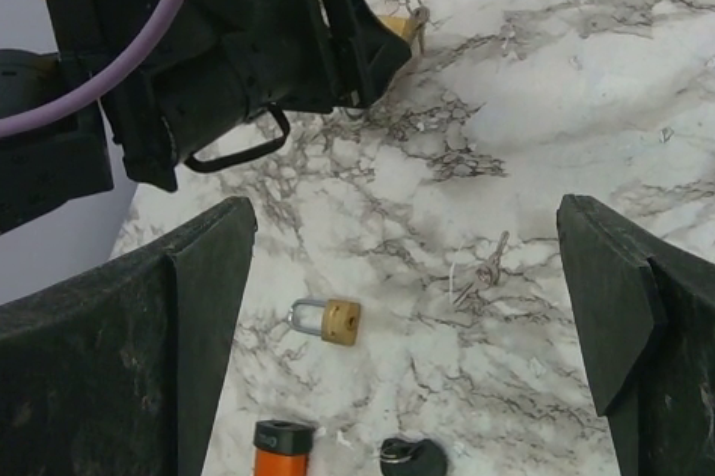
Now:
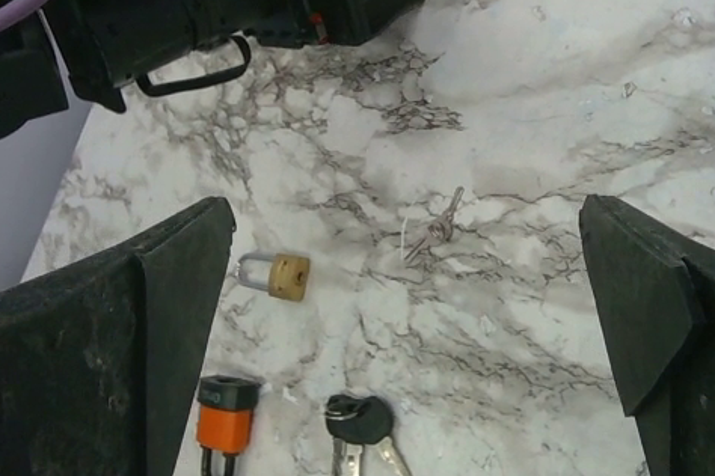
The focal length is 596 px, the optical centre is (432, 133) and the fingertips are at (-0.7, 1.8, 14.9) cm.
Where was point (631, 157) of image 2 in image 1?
[672, 200]
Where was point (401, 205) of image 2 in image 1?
[449, 250]
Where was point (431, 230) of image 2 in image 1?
[479, 274]
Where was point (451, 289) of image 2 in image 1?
[500, 332]
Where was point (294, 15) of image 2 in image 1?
[331, 80]
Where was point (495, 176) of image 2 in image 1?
[539, 221]
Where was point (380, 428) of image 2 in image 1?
[435, 471]
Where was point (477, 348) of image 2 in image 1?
[528, 390]
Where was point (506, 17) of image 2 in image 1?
[543, 67]
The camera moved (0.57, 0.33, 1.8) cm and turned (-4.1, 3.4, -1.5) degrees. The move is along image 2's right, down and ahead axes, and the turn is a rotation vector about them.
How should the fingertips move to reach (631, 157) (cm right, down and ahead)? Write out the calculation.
In image 1: (672, 200)
Lens distortion: small
With the camera's turn undone = (672, 200) rotated by (4.1, -3.4, 1.5) degrees = (629, 162)
Parallax in y = 162 - 157 = 5 px, too small to triangulate
Depth by eye ~ 29.7 cm
Right of the camera = (x - centre x) * depth / focal length = (631 - 432) * 29.7 / 596 = 9.9 cm
Down from the camera = (y - centre y) * depth / focal length = (157 - 133) * 29.7 / 596 = 1.2 cm
Offset = (right, down, depth) - fingertips = (9.9, 1.2, 29.7) - (-0.7, 1.8, 14.9) = (10.6, -0.6, 14.8) cm
Between the fingers? no
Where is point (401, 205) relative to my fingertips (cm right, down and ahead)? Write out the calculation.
In image 1: (449, 250)
Lens distortion: small
With the camera's turn undone = (449, 250) rotated by (4.1, -3.4, 1.5) degrees = (411, 206)
Parallax in x = 411 - 401 = 10 px
Pixels from centre = 411 - 432 = -21 px
Depth = (focal length * move right - pixels from centre * move ahead) / parallax = (596 * 0.57 - (-21) * 1.8) / 10 = (339.72 - (-37.8)) / 10 = 377.52 / 10 = 37.8 cm
Right of the camera = (x - centre x) * depth / focal length = (401 - 432) * 37.8 / 596 = -2.0 cm
Down from the camera = (y - centre y) * depth / focal length = (205 - 133) * 37.8 / 596 = 4.6 cm
Offset = (right, down, depth) - fingertips = (-2.0, 4.6, 37.8) - (-0.7, 1.8, 14.9) = (-1.3, 2.8, 22.9) cm
Between the fingers? no
